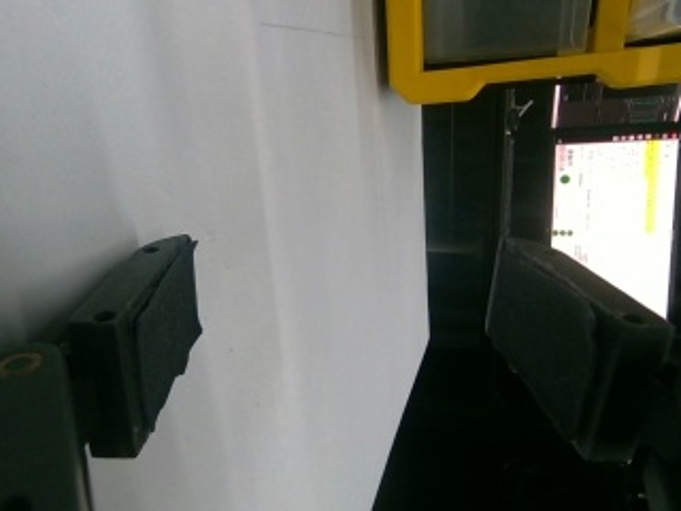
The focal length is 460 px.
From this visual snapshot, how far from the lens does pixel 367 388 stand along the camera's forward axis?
0.911ft

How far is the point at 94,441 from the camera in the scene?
6.3 cm

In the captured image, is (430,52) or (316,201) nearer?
(316,201)

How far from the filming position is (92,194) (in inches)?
3.37

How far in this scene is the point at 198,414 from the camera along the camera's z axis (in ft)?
0.397

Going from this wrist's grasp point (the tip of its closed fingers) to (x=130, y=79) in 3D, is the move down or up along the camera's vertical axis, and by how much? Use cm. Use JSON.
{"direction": "up", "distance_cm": 4.3}

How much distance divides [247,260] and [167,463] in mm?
60

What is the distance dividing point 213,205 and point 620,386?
9.8cm

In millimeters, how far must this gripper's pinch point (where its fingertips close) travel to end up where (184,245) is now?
39

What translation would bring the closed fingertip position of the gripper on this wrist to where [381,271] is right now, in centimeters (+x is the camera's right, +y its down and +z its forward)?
(2.6, 0.4, 18.9)

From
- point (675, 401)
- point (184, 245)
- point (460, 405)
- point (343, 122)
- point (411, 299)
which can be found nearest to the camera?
point (675, 401)

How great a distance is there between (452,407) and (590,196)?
0.940 metres

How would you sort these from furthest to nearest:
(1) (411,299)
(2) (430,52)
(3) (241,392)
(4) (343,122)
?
(1) (411,299) → (2) (430,52) → (4) (343,122) → (3) (241,392)

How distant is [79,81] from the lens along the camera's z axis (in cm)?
8.1

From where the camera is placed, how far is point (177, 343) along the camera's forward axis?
81 mm

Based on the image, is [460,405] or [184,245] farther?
[460,405]

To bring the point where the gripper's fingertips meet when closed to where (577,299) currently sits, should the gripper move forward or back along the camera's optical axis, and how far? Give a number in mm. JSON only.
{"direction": "back", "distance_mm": 36}

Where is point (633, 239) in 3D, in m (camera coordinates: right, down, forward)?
(1.030, -0.057, 1.709)

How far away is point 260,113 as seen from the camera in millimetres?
145

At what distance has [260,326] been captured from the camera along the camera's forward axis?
0.495ft

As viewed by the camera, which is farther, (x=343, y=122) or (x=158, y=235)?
(x=343, y=122)

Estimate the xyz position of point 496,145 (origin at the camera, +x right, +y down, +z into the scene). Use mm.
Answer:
(479, -338, 1464)

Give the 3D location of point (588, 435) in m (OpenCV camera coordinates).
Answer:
(0.038, 0.028, 0.073)

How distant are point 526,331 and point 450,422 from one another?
1.330 metres

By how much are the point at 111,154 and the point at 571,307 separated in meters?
0.089

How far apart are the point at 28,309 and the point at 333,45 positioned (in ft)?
0.558

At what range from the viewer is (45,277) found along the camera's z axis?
77 mm
